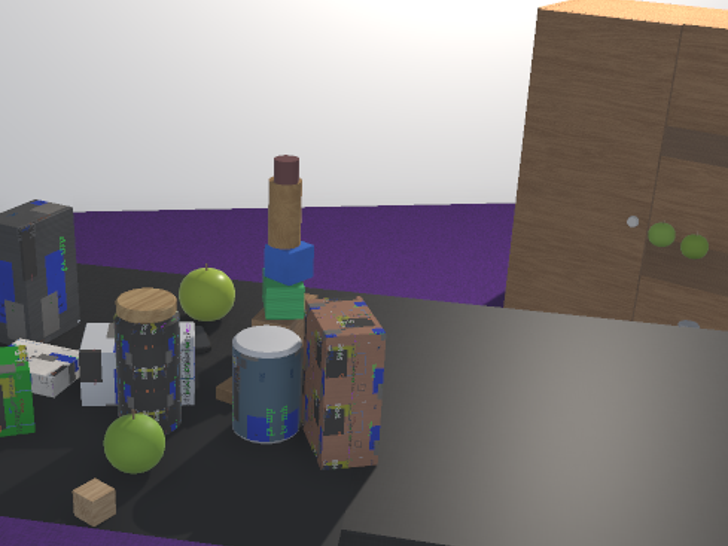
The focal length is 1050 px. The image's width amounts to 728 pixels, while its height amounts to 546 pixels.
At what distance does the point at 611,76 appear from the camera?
253.8 centimetres

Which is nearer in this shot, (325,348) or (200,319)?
(325,348)

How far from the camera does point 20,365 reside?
3.573ft

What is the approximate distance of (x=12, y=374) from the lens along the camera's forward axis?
1.075m

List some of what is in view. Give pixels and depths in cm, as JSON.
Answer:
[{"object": "cylinder", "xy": [285, 214], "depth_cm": 126.1}, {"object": "can", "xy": [265, 384], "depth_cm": 108.6}, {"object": "box", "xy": [343, 381], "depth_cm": 104.2}]

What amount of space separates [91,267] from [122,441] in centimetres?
59.0

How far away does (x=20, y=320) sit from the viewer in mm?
1276

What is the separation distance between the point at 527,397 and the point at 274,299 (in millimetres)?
323

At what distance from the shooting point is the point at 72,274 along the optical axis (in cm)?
133.1

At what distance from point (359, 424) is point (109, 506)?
263mm

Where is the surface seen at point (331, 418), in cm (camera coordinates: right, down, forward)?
(-3.3, 14.7, 105.5)

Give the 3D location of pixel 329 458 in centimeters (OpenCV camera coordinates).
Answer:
(-3.5, 19.1, 107.3)

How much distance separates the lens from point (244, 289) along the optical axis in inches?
59.28

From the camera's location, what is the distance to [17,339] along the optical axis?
4.230ft

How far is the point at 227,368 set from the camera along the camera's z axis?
1.275 meters

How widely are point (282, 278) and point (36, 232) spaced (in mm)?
305
